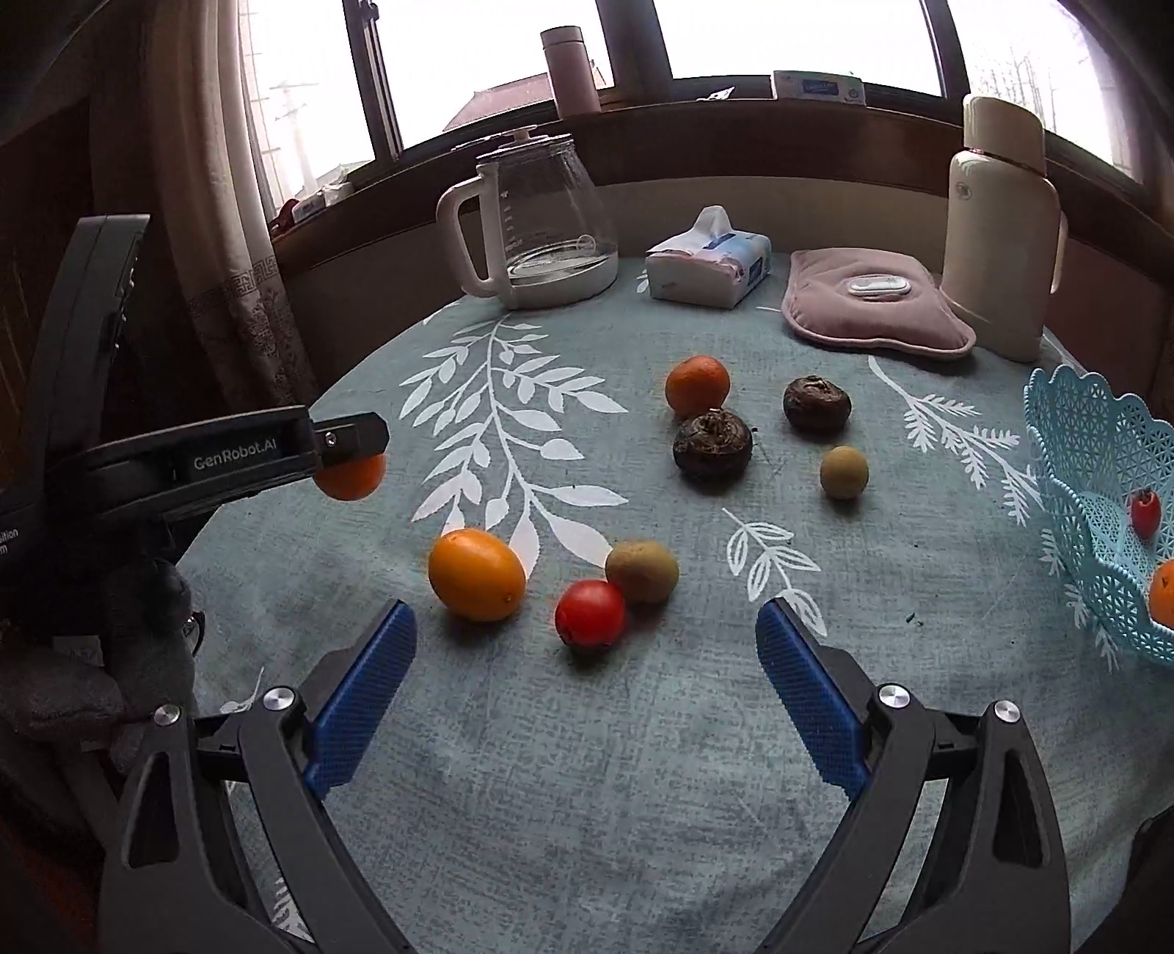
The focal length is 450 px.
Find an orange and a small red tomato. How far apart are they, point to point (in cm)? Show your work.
Orange: pixel (475, 574), depth ≈ 17.3 cm
Small red tomato: pixel (588, 614), depth ≈ 15.9 cm
Gap in the image plane ≈ 4.6 cm
Depth gap = 17.3 − 15.9 = 1.4 cm
Total distance = √(gap in the image plane² + depth gap²) = √(4.6² + 1.4²) = 4.8 cm
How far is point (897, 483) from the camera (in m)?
0.194
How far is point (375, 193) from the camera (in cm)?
64.2
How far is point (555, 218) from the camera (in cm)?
43.7
